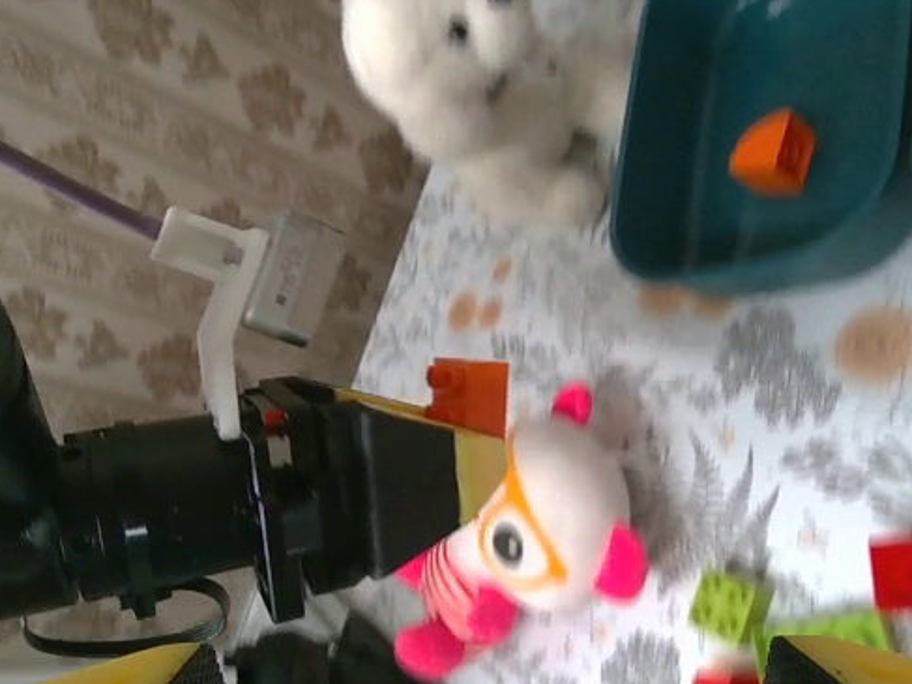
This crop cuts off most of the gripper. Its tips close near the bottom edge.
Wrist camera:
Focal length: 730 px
[request] Do you know how far the fingertips are from the orange brick? [centimetres]
[reply] 38.9 cm.
